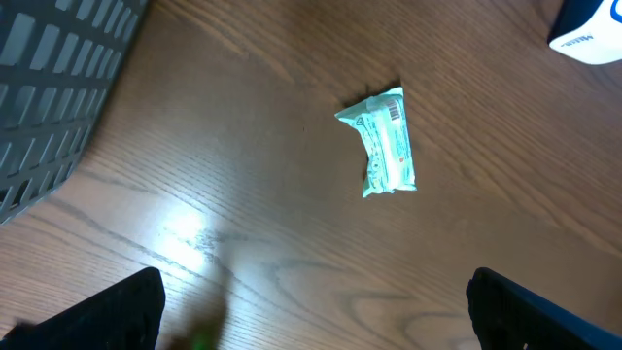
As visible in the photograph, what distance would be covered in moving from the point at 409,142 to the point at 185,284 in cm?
31.9

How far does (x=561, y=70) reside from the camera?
16.59 inches

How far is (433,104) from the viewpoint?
39.6 cm

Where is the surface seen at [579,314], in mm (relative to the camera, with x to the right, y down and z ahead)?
(440, 229, 515)

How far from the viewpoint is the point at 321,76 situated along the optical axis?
36.4 centimetres

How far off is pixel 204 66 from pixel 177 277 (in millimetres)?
249

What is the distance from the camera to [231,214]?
376mm

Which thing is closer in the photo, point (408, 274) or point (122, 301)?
point (122, 301)

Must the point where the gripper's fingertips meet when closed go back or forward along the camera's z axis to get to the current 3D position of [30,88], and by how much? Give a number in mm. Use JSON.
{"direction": "forward", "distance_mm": 87}

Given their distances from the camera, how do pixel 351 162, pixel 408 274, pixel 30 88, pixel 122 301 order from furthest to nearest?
pixel 408 274 > pixel 351 162 > pixel 30 88 > pixel 122 301

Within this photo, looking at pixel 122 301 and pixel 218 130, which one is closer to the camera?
pixel 122 301

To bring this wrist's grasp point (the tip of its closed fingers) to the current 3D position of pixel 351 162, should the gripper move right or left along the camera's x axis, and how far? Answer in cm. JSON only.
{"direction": "right", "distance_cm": 4.8}

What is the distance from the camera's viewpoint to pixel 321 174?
0.39 meters

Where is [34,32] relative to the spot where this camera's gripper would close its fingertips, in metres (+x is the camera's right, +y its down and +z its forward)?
(-0.145, -0.109, 0.068)

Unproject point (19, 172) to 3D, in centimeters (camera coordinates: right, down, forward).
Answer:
(-20.3, -0.2, 21.6)

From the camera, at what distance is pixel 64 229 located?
0.34 m

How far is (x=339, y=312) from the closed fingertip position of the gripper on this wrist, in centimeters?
37.1

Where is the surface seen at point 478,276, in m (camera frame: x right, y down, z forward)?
(0.048, 0.029, 0.092)

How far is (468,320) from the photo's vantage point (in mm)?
476

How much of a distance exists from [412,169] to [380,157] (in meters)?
0.05

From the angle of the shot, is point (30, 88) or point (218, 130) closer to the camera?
point (30, 88)

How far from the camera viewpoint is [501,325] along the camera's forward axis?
8.2cm

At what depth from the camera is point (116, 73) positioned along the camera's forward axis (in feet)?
1.01

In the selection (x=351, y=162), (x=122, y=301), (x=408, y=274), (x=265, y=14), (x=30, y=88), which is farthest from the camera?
(x=408, y=274)

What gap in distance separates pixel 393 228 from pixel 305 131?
175mm

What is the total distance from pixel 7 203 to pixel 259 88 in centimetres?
23.6

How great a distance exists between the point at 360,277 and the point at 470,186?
0.643ft
